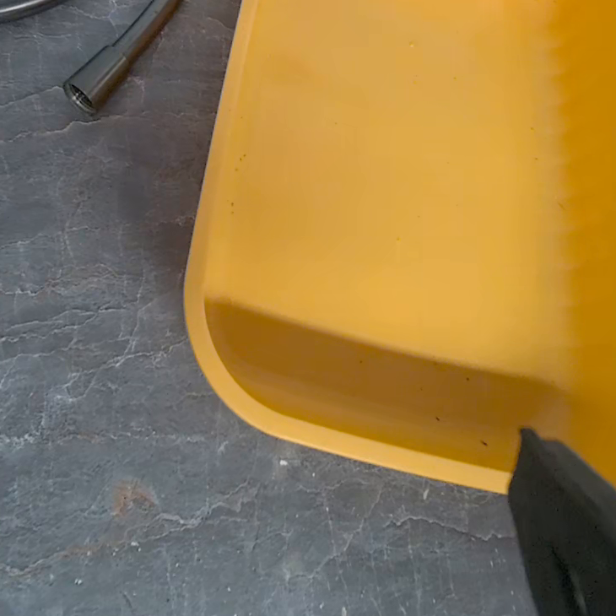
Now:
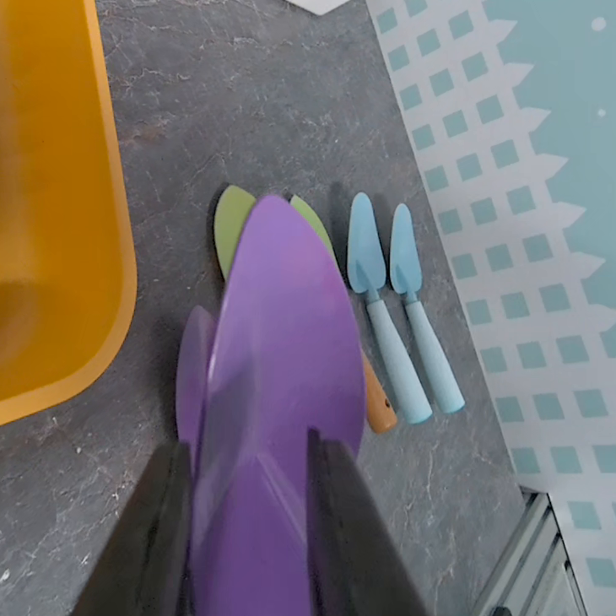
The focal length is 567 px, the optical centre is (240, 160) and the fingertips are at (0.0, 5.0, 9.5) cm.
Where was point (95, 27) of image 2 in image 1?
out of view
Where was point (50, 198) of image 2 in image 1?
[591, 313]
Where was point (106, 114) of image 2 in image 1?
out of view
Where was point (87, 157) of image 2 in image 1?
out of view
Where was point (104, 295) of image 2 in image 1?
out of view
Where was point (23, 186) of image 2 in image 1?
[564, 294]
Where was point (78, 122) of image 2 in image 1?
out of view
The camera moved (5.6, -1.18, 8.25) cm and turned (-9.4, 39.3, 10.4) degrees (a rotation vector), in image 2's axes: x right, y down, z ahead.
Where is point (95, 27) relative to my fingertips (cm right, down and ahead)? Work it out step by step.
Match in image 1: out of view, so can't triangulate
Estimated depth ≈ 30.0 cm
Right of the camera ≈ -7.7 cm
Down from the camera ≈ -6.6 cm
Offset = (right, down, depth) - fingertips = (-7.7, -6.6, 30.0) - (0.0, 5.0, 9.5) = (-7.7, -11.6, 20.5) cm
Would closing now pinch that exact spot? no
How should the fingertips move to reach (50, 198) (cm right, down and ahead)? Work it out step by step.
Match in image 1: (591, 313)
Lens distortion: small
Without the rotation = (591, 313) rotated by (9.4, -39.3, -10.4) degrees = (173, 177)
Parallax in x = 173 - 50 = 123 px
Pixels from centre = 173 - 240 = -67 px
Depth = (focal length · move right - pixels from centre · move ahead) / parallax = (567 · 5.6 - (-67) · 8.25) / 123 = (3175.2 - (-552.75)) / 123 = 3727.95 / 123 = 30.3 cm
Right of the camera = (x - centre x) · depth / focal length = (50 - 240) · 30.3 / 567 = -10.2 cm
Down from the camera = (y - centre y) · depth / focal length = (198 - 160) · 30.3 / 567 = 2.0 cm
Offset = (right, down, depth) - fingertips = (-10.2, 2.0, 30.3) - (0.0, 5.0, 9.5) = (-10.2, -3.0, 20.8) cm
Would closing now pinch that exact spot? no
